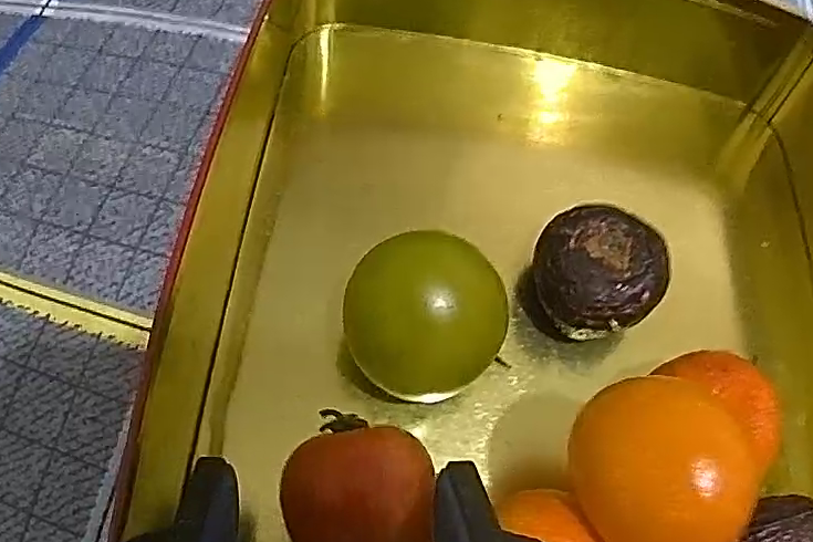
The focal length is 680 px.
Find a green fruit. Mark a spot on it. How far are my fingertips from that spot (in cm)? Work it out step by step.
Where the fingertips would meet: pixel (328, 476), depth ≈ 13.1 cm
Green fruit: pixel (424, 308), depth ≈ 13.6 cm
Forward = object depth − fingertip depth = 13.6 − 13.1 = 0.5 cm
Right of the fingertips ≈ 1.9 cm
Down from the fingertips ≈ -3.3 cm
Straight-line distance = √(forward² + right² + down²) = √(0.5² + 1.9² + (-3.3)²) = 3.8 cm
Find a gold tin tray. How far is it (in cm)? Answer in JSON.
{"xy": [472, 83], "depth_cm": 20.3}
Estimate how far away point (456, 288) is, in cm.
13.7
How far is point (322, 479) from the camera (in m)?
0.126
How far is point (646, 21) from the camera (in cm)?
18.5
